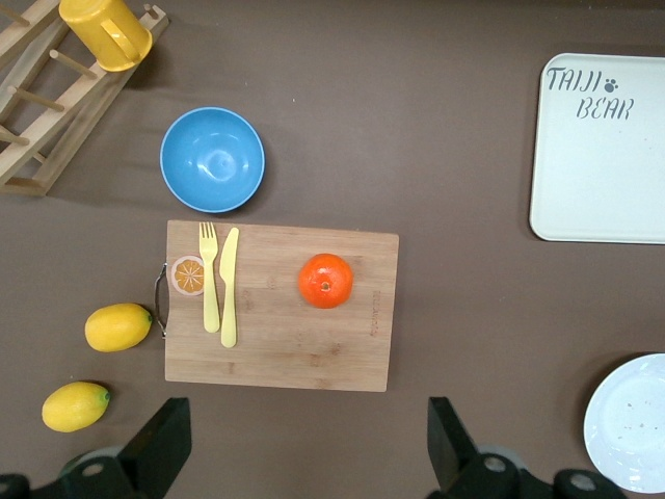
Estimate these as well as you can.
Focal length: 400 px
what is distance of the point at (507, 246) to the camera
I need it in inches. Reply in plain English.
From the lens, the point at (507, 246) is about 23.7 in away.
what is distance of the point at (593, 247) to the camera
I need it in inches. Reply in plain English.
From the lens, the point at (593, 247) is about 23.9 in away.
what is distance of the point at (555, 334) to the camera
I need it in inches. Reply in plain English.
From the lens, the point at (555, 334) is about 24.4 in away.
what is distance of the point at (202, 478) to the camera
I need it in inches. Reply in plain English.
From the lens, the point at (202, 478) is about 24.3 in away.
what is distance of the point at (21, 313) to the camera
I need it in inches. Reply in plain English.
From the lens, the point at (21, 313) is about 23.0 in away.
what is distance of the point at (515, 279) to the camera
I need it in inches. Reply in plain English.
From the lens, the point at (515, 279) is about 23.9 in away.
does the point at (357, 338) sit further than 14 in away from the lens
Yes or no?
Yes
